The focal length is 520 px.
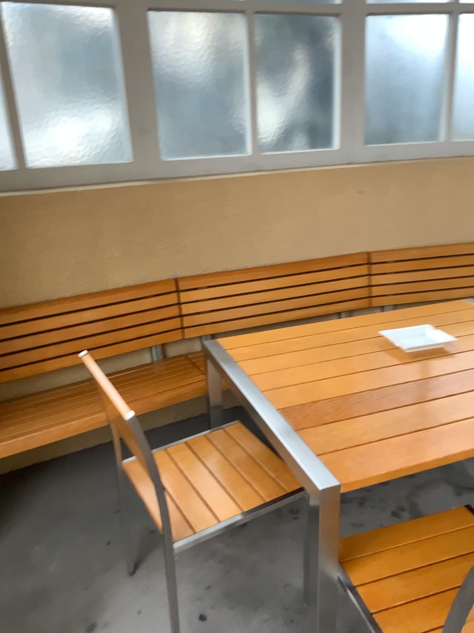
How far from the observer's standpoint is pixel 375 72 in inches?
111

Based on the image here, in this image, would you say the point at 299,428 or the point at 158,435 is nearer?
the point at 299,428

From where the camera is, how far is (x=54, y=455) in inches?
91.0

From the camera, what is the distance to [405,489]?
2.16 m

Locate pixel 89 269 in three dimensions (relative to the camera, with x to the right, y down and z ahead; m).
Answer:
(-0.67, -0.18, 2.38)

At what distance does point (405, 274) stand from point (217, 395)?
1509mm

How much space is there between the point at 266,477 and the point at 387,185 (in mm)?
1888

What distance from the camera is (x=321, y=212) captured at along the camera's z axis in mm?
2779

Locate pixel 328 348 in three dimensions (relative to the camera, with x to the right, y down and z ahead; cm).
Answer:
(32, 13, 179)

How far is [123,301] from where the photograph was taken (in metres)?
2.43

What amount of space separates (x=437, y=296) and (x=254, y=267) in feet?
3.51

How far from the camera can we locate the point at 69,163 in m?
2.37

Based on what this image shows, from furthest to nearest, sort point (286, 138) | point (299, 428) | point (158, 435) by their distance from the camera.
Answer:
1. point (286, 138)
2. point (158, 435)
3. point (299, 428)

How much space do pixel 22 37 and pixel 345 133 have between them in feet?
5.36

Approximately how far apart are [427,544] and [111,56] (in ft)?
7.39

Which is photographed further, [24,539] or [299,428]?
[24,539]

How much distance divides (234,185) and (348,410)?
59.5 inches

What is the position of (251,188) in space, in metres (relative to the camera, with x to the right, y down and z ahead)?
(0.08, -0.61, 2.61)

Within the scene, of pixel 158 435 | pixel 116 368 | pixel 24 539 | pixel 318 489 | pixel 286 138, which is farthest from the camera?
pixel 286 138

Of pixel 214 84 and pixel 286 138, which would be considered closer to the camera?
pixel 214 84

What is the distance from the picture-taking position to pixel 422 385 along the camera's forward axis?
4.97 ft

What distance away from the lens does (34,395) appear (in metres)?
2.33

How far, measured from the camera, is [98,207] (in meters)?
2.32
